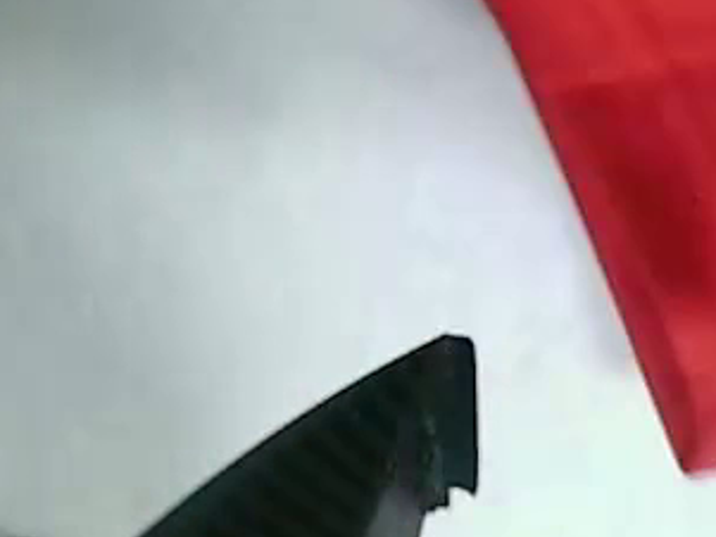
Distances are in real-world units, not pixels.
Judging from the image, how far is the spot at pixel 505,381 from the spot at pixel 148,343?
They're about 6.0 cm apart.
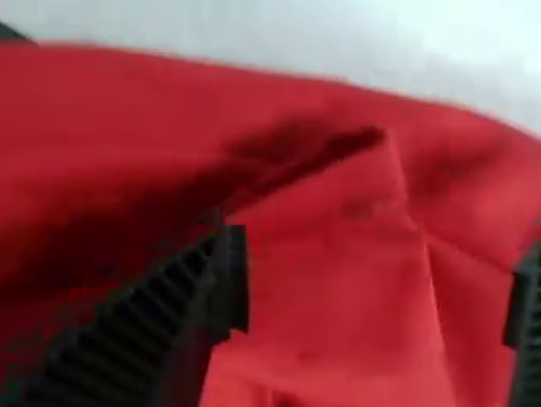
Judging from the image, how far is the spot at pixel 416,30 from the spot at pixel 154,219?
They're about 7.9 cm apart.
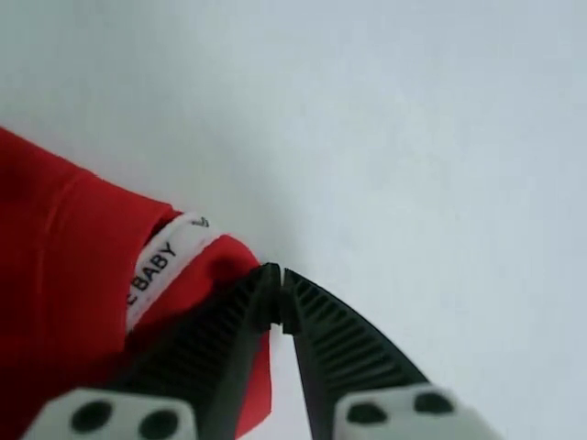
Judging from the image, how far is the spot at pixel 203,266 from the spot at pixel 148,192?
They're about 2.8 cm apart.
